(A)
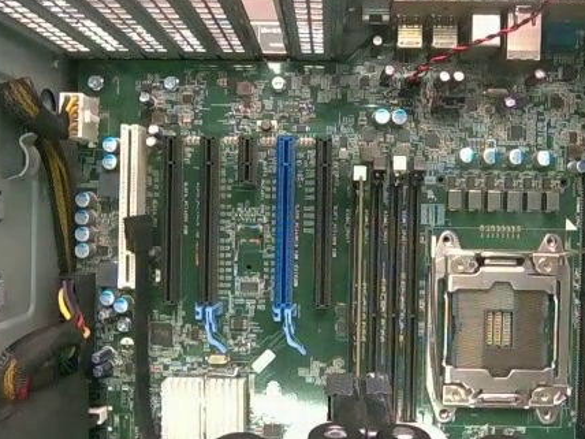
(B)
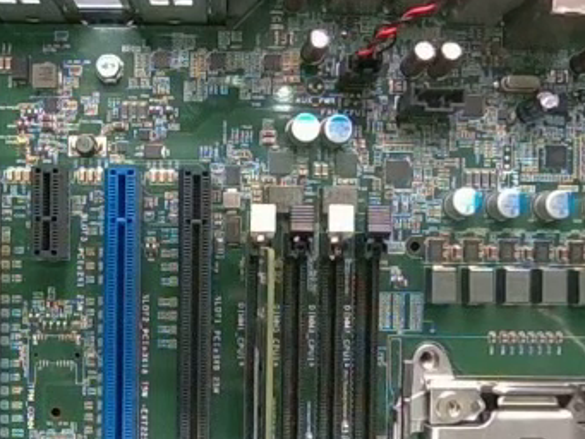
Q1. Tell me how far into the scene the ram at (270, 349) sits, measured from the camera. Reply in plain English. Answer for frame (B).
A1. Its depth is about 18.9 centimetres.

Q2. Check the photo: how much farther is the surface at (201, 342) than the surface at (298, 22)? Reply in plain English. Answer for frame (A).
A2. Roughly 6.7 centimetres.

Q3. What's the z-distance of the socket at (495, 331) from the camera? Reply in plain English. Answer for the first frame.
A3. Its depth is about 28.6 centimetres.

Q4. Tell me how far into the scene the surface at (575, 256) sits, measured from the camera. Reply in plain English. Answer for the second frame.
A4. I'd estimate 20.3 centimetres.

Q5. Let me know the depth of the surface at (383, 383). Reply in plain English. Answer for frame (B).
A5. 19.6 centimetres, roughly.

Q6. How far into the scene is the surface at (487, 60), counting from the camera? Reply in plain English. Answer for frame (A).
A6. 28.2 centimetres or so.

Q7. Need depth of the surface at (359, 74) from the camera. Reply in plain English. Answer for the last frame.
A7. Estimated at 18.8 centimetres.

